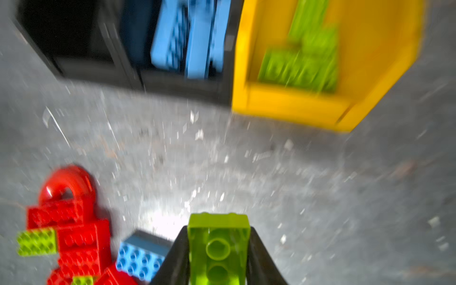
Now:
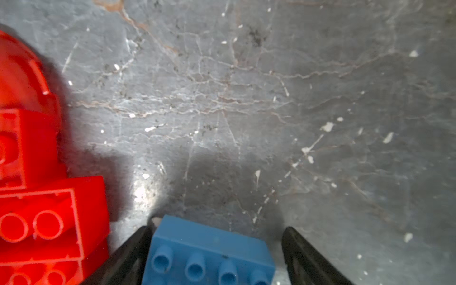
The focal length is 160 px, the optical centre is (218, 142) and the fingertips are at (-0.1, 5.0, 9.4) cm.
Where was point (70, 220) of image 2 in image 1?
[95, 236]
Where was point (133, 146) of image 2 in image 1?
[119, 206]
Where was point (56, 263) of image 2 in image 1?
[90, 252]
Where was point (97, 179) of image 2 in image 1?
[105, 221]
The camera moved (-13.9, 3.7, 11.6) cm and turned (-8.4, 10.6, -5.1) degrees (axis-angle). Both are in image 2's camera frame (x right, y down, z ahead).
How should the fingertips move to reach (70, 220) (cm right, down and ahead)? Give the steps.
Match in image 1: (95, 236)
Lens distortion: small
With the camera's turn undone = (95, 236) rotated by (8.4, -10.6, 5.1) degrees = (44, 207)
Shift in x = 44 - 70 = -26 px
Pixels from centre = 44 - 218 = -174 px
Depth = (focal length * move right - pixels from centre * move ahead) / shift = (160 * (-13.9) - (-174) * 11.6) / (-26) = (-2224 - (-2018.4)) / (-26) = -205.6 / (-26) = 7.9 cm
Right of the camera: about -7.3 cm
Down from the camera: about 3.6 cm
Offset = (right, down, depth) - fingertips = (-7.3, 3.6, 7.9) - (-0.1, 5.0, 9.4) = (-7.2, -1.4, -1.5) cm
Would closing now pinch that exact spot? no
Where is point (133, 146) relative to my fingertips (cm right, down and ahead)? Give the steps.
Match in image 1: (119, 206)
Lens distortion: small
With the camera's turn undone = (119, 206) rotated by (8.4, -10.6, 5.1) degrees = (73, 176)
Shift in x = 73 - 133 = -60 px
Pixels from centre = 73 - 218 = -145 px
Depth = (focal length * move right - pixels from centre * move ahead) / shift = (160 * (-13.9) - (-145) * 11.6) / (-60) = (-2224 - (-1682)) / (-60) = -542 / (-60) = 9.0 cm
Right of the camera = (x - centre x) * depth / focal length = (133 - 218) * 9.0 / 160 = -4.8 cm
Down from the camera = (y - centre y) * depth / focal length = (146 - 142) * 9.0 / 160 = 0.2 cm
Offset = (right, down, depth) - fingertips = (-4.8, 0.2, 9.0) - (-0.1, 5.0, 9.4) = (-4.7, -4.8, -0.4) cm
Would closing now pinch that exact spot? no
